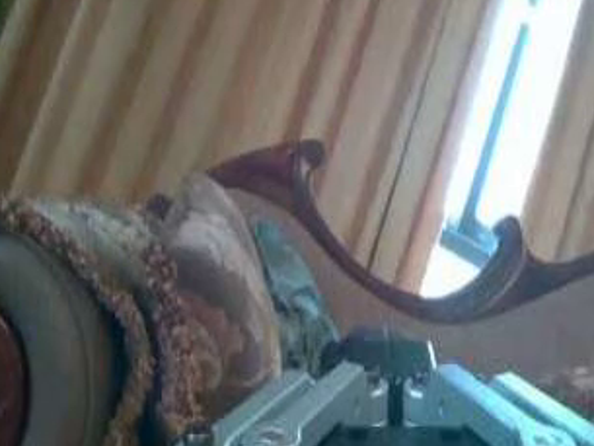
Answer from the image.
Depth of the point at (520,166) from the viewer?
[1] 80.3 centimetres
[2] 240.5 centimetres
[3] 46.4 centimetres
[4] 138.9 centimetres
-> [2] 240.5 centimetres
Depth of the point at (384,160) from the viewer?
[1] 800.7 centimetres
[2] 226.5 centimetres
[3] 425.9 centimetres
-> [2] 226.5 centimetres
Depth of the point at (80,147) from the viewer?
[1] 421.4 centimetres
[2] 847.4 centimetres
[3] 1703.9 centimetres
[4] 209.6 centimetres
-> [4] 209.6 centimetres
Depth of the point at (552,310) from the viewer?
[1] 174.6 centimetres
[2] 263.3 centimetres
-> [1] 174.6 centimetres
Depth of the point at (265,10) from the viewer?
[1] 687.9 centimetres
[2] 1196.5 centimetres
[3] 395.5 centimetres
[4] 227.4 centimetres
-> [4] 227.4 centimetres
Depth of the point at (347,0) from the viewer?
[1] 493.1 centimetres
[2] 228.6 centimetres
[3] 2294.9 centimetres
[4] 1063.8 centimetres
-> [2] 228.6 centimetres
